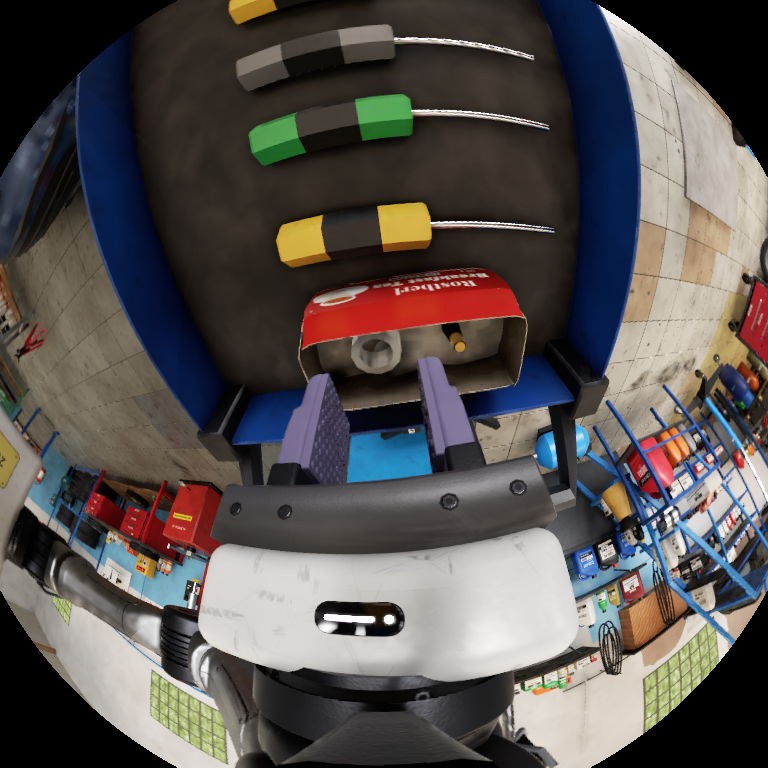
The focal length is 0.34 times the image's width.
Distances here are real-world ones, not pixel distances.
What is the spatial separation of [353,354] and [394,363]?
2.7 centimetres

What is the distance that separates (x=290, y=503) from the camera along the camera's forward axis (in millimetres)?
64

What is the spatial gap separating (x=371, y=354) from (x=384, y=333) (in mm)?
31

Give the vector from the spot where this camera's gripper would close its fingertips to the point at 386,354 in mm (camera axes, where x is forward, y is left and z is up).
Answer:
(51, -4, 26)

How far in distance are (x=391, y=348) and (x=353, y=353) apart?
0.03 m

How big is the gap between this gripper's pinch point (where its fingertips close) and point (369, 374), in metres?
0.07

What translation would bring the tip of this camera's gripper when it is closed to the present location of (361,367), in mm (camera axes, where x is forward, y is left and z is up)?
(42, 13, 17)

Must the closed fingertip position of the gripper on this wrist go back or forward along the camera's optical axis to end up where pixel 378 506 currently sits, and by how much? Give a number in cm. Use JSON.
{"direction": "back", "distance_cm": 7.1}

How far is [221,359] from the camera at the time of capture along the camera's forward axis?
233 millimetres

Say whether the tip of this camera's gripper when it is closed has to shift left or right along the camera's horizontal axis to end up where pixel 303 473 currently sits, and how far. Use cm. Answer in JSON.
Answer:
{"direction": "left", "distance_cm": 2.5}

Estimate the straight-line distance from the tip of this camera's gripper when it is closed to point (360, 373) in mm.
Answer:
77

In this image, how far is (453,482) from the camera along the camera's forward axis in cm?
6.1

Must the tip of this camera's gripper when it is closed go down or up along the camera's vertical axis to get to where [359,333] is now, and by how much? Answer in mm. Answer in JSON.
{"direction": "up", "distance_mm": 32}

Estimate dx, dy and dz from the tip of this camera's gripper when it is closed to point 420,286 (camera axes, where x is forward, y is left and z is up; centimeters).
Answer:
(2.9, -2.6, 6.9)

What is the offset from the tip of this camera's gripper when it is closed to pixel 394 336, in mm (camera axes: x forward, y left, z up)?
(31, -9, 35)

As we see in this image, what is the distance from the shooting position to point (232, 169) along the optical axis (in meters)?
0.12

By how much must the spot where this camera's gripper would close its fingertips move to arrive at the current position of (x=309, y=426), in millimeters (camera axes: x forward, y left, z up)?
(-35, 26, -10)

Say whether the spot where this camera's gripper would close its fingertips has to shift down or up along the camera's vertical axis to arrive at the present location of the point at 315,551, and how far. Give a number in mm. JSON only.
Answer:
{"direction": "down", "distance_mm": 35}

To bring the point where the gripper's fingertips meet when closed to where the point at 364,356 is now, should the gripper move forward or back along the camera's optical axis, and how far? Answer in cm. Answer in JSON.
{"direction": "forward", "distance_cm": 4.6}

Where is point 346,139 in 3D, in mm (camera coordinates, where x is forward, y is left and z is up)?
(111, 23, 150)
